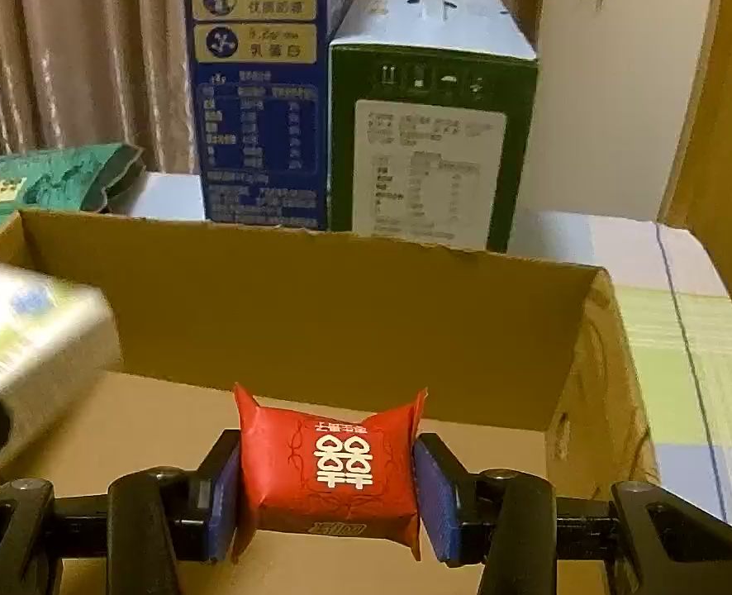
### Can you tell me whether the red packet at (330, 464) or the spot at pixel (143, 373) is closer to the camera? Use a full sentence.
Between the red packet at (330, 464) and the spot at pixel (143, 373), the one closer to the camera is the red packet at (330, 464).

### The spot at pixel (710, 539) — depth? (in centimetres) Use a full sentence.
In camera coordinates, the spot at pixel (710, 539) has a depth of 7.2 cm.

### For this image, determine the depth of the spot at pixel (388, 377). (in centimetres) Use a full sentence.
In camera coordinates, the spot at pixel (388, 377) has a depth of 35.9 cm.

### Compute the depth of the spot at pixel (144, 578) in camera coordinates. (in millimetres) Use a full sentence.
The camera sees the spot at pixel (144, 578) at a depth of 64 mm.

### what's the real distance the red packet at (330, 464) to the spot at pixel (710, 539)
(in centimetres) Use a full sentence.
The Euclidean distance from the red packet at (330, 464) to the spot at pixel (710, 539) measures 7.7 cm.

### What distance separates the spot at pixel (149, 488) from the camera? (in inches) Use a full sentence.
The range from the camera to the spot at pixel (149, 488) is 3.5 in.

